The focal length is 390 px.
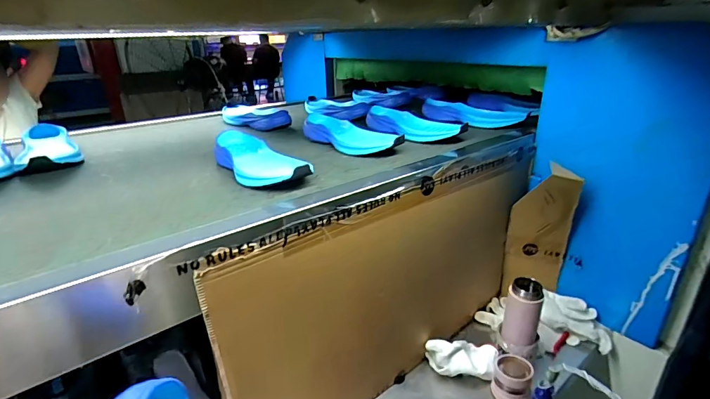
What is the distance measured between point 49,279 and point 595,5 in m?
0.90

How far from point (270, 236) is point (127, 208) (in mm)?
222

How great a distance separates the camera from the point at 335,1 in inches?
16.40

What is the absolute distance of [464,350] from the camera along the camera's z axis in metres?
0.78

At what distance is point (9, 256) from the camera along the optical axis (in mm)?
432

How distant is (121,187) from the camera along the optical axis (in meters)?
0.64

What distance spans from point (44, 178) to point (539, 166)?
1004 millimetres

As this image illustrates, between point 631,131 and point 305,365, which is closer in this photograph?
point 305,365

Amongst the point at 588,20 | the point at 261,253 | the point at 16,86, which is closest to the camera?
the point at 261,253

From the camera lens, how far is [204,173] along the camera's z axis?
69.1cm

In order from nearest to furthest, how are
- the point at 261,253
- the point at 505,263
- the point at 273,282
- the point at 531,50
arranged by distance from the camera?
the point at 261,253 < the point at 273,282 < the point at 531,50 < the point at 505,263

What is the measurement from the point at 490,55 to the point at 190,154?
2.395ft

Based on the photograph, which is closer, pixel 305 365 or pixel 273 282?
pixel 273 282

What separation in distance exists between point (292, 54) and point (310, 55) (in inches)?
3.43

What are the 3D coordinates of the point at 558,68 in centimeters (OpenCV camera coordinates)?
(42.7, -27.5, 82.3)

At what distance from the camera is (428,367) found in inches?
31.65

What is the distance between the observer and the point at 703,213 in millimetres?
706

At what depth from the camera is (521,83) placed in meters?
0.96

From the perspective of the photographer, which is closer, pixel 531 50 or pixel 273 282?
pixel 273 282

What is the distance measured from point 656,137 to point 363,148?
0.54m

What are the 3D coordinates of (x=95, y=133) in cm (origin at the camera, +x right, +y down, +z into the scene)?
(-65.2, -16.5, 98.7)

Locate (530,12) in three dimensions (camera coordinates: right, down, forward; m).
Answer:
(0.258, -0.275, 0.577)

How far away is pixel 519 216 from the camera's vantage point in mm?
882
